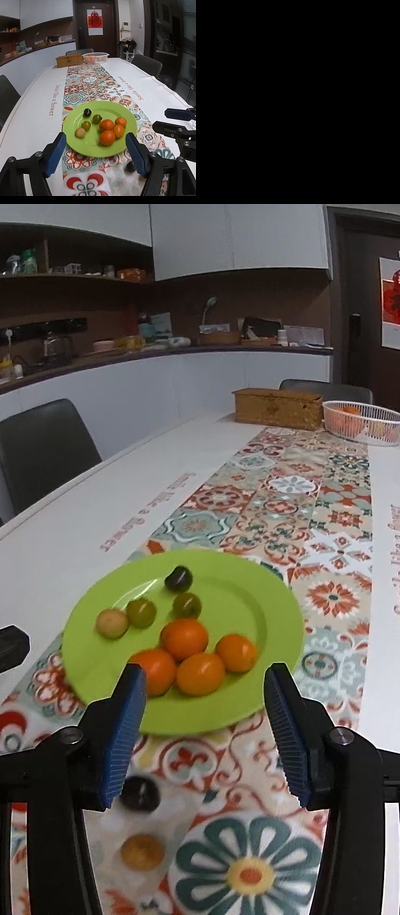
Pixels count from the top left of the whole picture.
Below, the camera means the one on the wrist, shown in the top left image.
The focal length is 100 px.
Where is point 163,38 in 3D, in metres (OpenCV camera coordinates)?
(1.780, -1.672, 2.070)

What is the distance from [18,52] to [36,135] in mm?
2112

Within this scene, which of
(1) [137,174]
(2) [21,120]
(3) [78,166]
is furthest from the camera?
(2) [21,120]

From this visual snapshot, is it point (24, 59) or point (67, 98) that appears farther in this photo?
point (24, 59)

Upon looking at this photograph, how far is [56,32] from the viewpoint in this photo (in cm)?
166.3

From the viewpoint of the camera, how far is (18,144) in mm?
243

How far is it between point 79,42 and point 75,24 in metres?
0.439

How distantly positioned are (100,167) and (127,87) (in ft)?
1.374

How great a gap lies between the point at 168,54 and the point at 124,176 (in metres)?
2.600

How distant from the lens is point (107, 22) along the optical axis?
1945 mm

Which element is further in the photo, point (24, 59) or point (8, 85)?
point (24, 59)

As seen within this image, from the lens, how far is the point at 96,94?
0.474 m

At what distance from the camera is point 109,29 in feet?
6.701

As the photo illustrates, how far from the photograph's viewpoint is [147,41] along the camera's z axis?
1.567m

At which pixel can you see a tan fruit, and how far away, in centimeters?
(80, 132), 26.1 centimeters

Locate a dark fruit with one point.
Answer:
[130, 166]

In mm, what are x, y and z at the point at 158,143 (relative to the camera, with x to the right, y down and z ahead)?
(176, 127, 238)

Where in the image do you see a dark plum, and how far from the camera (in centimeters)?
(88, 112), 33.2 centimeters

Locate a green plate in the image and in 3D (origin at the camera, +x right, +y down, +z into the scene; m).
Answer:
[73, 124], at (-0.075, 0.080, 0.304)

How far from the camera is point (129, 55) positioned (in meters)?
2.042

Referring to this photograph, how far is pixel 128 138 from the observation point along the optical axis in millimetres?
105

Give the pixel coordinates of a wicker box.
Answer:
[69, 59]
